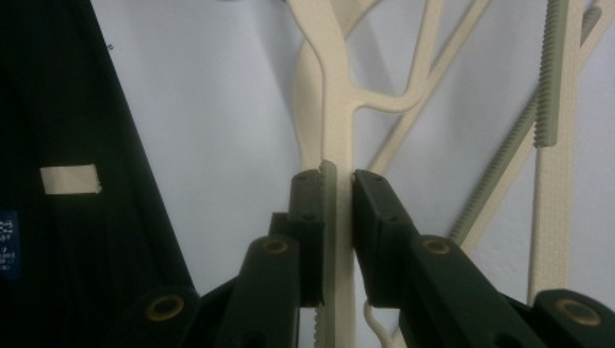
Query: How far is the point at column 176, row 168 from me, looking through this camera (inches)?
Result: 6.6 inches.
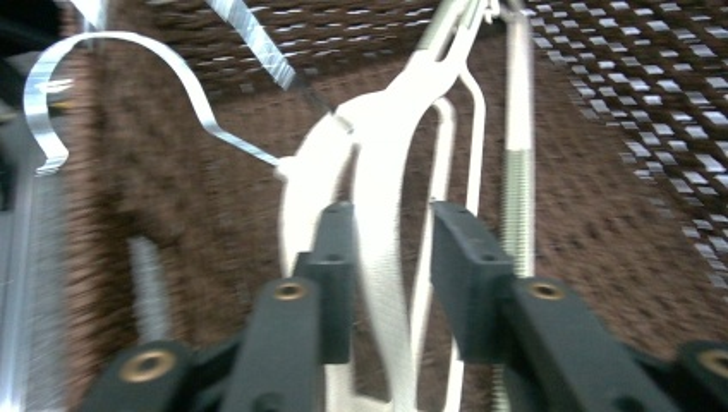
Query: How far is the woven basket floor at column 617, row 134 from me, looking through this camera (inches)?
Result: 9.2 inches.
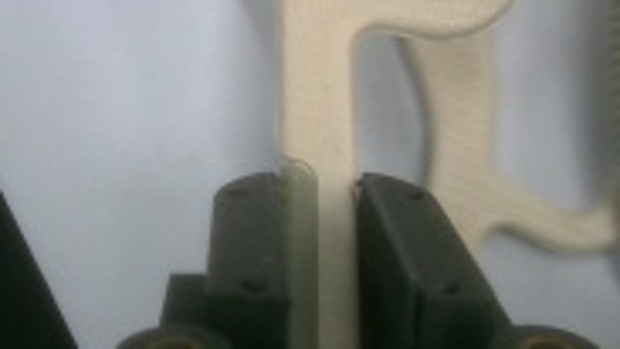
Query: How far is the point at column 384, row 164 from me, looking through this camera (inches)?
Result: 5.2 inches.
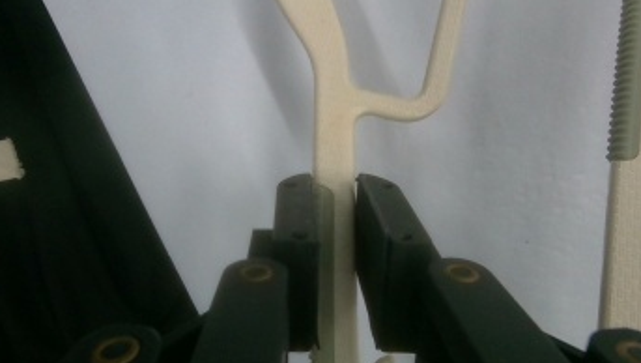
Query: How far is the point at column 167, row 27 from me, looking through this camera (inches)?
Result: 6.0 inches.
